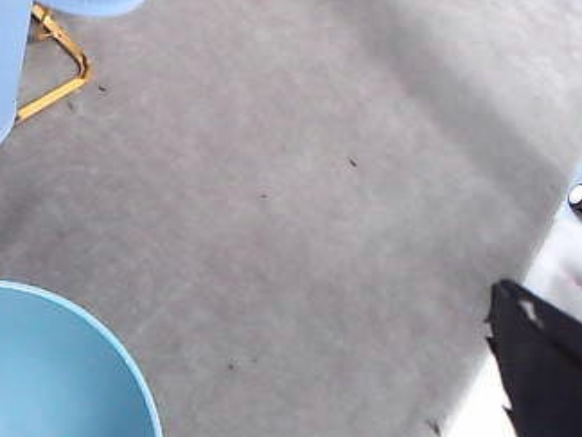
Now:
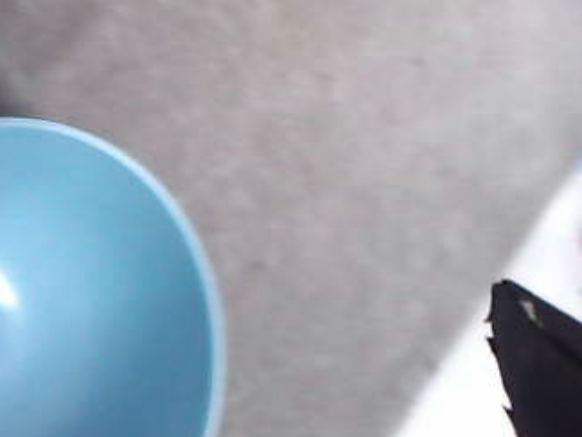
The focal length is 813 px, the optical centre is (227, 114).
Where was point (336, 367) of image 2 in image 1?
out of view
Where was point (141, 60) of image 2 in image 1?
[83, 224]
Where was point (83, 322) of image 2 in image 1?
out of view
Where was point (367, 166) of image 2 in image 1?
[321, 261]
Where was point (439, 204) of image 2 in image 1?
[405, 278]
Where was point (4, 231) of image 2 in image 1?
out of view
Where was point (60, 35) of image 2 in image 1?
[9, 222]
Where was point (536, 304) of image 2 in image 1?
on the gripper
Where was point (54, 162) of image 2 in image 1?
out of view
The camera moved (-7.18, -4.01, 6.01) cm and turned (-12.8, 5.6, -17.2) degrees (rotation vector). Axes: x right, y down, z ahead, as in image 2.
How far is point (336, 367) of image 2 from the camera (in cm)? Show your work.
In image 1: out of view, so can't triangulate
Depth by eye ≈ 35.0 cm
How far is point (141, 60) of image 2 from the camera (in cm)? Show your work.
In image 1: (83, 224)
Lens distortion: small
Corrected for the turn = (83, 224) rotated by (12.8, -5.6, 17.2) degrees = (1, -16)
Parallax in x = 1 - 141 = -140 px
Pixels from centre = 1 - 227 = -226 px
Depth = (focal length · move right - pixels from centre · move ahead) / parallax = (813 · (-7.18) - (-226) · 6.01) / (-140) = (-5837.34 - (-1358.26)) / (-140) = -4479.08 / (-140) = 32.0 cm
